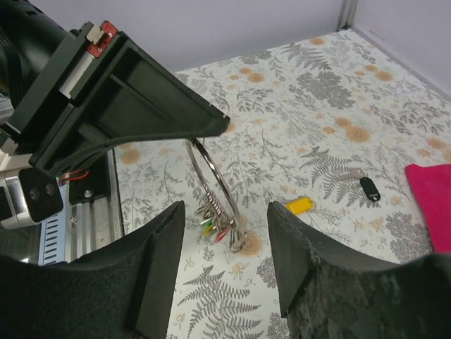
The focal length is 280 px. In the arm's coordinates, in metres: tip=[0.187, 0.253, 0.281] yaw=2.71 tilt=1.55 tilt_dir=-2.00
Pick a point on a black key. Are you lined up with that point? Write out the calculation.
Black key: pixel (367, 183)
Spot straight below the gripper: (242, 317)
Offset right in the picture ~ 0.218 m
Offset up in the picture ~ 0.202 m
Picture right, in the arm's axes = (cos(yaw), sin(yaw)) = (cos(2.71), sin(2.71)) = (-0.908, 0.418)
Picture up, in the arm's axes = (-sin(yaw), cos(yaw)) = (-0.418, -0.908)
Move = offset right * picture right + offset up * picture up = 0.218 * (-0.908, 0.418) + 0.202 * (-0.418, -0.908) = (-0.282, -0.092) m
Target = tip + move = (0.187, 0.253) + (-0.282, -0.092) = (-0.095, 0.161) m
Length of the move = sqrt((-0.282)**2 + (-0.092)**2) = 0.297 m
Lined up (within 0.02 m)? 0.297 >= 0.02, so no
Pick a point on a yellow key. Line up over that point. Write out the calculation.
Yellow key: pixel (304, 204)
Spot straight below the gripper: (242, 317)
Offset right in the picture ~ 0.105 m
Offset up in the picture ~ 0.164 m
Picture right, in the arm's axes = (cos(yaw), sin(yaw)) = (cos(2.71), sin(2.71)) = (-0.908, 0.418)
Picture up, in the arm's axes = (-sin(yaw), cos(yaw)) = (-0.418, -0.908)
Move = offset right * picture right + offset up * picture up = 0.105 * (-0.908, 0.418) + 0.164 * (-0.418, -0.908) = (-0.164, -0.105) m
Target = tip + move = (0.187, 0.253) + (-0.164, -0.105) = (0.023, 0.148) m
Length of the move = sqrt((-0.164)**2 + (-0.105)**2) = 0.195 m
Lined up before moving (within 0.02 m)? 0.195 >= 0.02, so no
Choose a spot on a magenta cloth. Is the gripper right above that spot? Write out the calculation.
Magenta cloth: pixel (430, 183)
Spot straight below the gripper: (242, 317)
Offset right in the picture ~ 0.309 m
Offset up in the picture ~ 0.189 m
Picture right, in the arm's axes = (cos(yaw), sin(yaw)) = (cos(2.71), sin(2.71)) = (-0.908, 0.418)
Picture up, in the arm's axes = (-sin(yaw), cos(yaw)) = (-0.418, -0.908)
Move = offset right * picture right + offset up * picture up = 0.309 * (-0.908, 0.418) + 0.189 * (-0.418, -0.908) = (-0.360, -0.042) m
Target = tip + move = (0.187, 0.253) + (-0.360, -0.042) = (-0.173, 0.211) m
Length of the move = sqrt((-0.360)**2 + (-0.042)**2) = 0.362 m
Lined up (within 0.02 m)? 0.362 >= 0.02, so no
